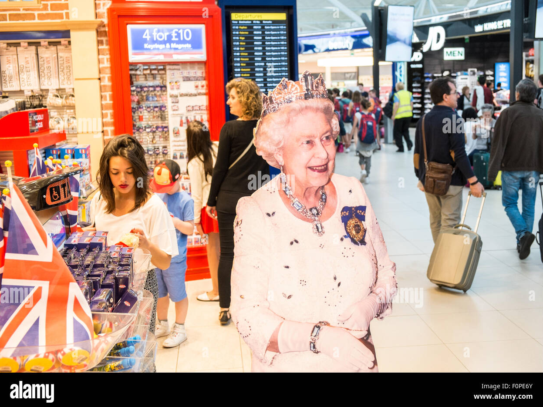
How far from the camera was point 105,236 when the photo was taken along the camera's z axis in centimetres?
220

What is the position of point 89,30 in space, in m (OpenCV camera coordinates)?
(-1.63, -1.55, 5.19)

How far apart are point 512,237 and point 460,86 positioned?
37.4 ft

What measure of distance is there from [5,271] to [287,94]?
38.6 inches

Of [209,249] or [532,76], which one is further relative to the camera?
[532,76]

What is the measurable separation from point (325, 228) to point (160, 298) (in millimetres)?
2456

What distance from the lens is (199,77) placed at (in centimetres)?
556

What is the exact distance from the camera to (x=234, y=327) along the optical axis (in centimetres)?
444

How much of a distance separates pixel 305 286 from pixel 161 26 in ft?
13.2

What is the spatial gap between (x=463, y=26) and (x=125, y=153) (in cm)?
1862

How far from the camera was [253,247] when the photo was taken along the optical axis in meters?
1.87

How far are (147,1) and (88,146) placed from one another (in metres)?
1.43

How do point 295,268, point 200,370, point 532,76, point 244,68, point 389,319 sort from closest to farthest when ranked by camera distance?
point 295,268, point 200,370, point 389,319, point 244,68, point 532,76

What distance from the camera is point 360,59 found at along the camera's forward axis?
2684 cm

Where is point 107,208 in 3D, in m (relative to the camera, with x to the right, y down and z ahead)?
(-0.84, 0.02, 2.96)

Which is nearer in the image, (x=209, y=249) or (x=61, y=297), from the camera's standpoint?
(x=61, y=297)

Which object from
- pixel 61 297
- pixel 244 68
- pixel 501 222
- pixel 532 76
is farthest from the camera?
pixel 532 76

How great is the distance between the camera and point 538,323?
14.1ft

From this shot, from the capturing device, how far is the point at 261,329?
6.00 ft

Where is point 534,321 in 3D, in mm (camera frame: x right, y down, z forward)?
(1954, 882, 4321)

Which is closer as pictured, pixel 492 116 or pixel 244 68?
pixel 244 68

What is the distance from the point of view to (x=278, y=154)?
75.9 inches

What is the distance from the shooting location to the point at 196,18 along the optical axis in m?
5.32
